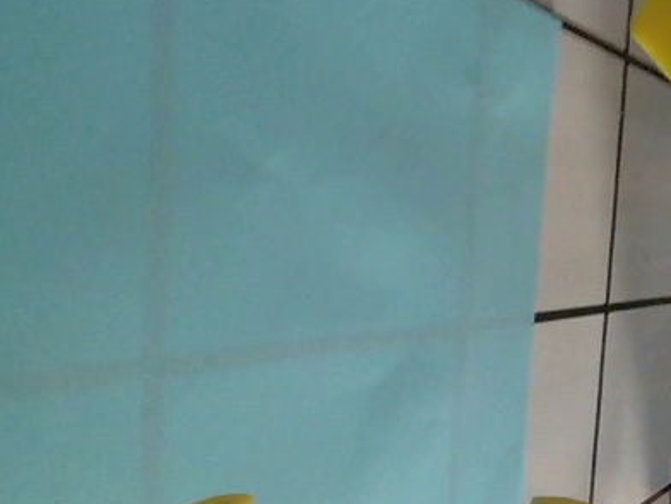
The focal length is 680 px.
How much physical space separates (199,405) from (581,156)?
170 millimetres

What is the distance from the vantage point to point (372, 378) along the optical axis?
6.81 inches

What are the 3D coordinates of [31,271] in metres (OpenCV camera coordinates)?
(-0.050, 0.003, 0.114)

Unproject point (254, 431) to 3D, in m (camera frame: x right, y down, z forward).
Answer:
(-0.018, 0.039, 0.148)

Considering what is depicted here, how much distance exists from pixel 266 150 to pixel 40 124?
46 millimetres

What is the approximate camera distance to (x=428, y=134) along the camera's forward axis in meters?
0.182

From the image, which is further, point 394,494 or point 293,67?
point 394,494

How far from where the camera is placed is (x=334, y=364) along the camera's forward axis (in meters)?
0.164

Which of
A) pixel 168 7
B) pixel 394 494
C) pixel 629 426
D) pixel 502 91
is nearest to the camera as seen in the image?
pixel 168 7

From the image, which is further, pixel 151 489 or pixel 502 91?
pixel 502 91

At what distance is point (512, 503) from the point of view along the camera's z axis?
227mm

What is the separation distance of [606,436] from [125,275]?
229 millimetres

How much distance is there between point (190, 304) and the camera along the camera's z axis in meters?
0.135

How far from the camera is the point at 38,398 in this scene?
11.6cm

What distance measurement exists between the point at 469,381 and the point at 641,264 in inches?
5.14

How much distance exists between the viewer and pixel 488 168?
20.2 centimetres

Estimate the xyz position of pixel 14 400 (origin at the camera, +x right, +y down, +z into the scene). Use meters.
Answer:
(-0.053, 0.024, 0.113)

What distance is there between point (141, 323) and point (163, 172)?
0.028 m

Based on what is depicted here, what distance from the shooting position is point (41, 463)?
4.61 inches

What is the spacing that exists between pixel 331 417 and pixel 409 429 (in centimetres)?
3.1

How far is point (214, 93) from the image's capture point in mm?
136

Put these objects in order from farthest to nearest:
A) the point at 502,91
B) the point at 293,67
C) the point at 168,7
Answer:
the point at 502,91 → the point at 293,67 → the point at 168,7

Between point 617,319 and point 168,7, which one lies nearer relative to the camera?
point 168,7
